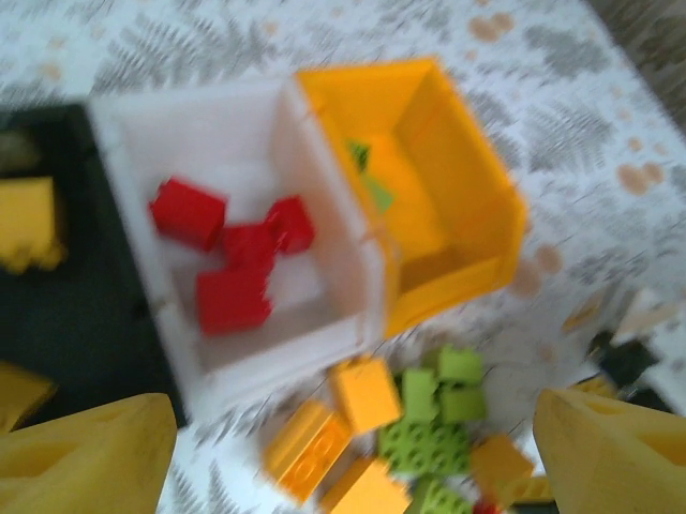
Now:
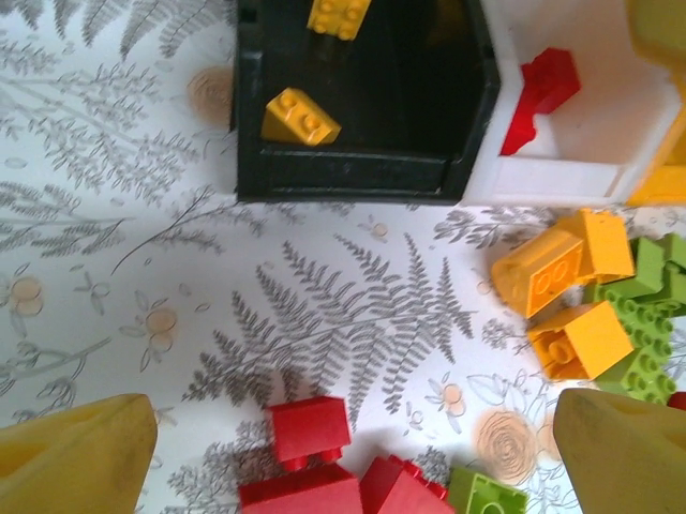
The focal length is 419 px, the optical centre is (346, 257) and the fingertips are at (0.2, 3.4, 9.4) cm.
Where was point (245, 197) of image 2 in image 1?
out of view
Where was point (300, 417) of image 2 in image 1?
out of view
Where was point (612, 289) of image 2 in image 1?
[395, 427]
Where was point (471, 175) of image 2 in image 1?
[183, 406]
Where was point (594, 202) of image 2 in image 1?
[349, 354]
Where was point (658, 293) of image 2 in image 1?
[434, 420]
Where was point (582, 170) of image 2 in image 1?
[320, 336]
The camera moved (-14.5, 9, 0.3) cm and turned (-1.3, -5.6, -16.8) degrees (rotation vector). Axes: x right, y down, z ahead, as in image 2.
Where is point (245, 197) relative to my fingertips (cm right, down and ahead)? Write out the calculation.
Same point in image 1: out of view, so can't triangulate
Estimated depth: about 19.3 cm
Right of the camera = (x - centre x) * depth / focal length = (245 - 346) * 19.3 / 419 = -4.7 cm
Down from the camera = (y - centre y) * depth / focal length = (197 - 257) * 19.3 / 419 = -2.8 cm
From the fingertips = (right, down, depth) - fingertips = (-4.7, -2.8, 19.3) - (0.2, 3.4, 9.4) = (-4.9, -6.2, 9.9) cm
Would closing now pinch that exact spot? no
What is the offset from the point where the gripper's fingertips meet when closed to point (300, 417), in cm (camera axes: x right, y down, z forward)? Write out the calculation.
Same point in image 1: out of view, so can't triangulate
Estimated depth: about 17.3 cm
Right of the camera = (x - centre x) * depth / focal length = (300 - 346) * 17.3 / 419 = -1.9 cm
Down from the camera = (y - centre y) * depth / focal length = (417 - 257) * 17.3 / 419 = 6.6 cm
From the fingertips = (right, down, depth) - fingertips = (-1.9, 6.6, 17.3) - (0.2, 3.4, 9.4) = (-2.1, 3.2, 7.9) cm
Would closing now pinch that exact spot? no
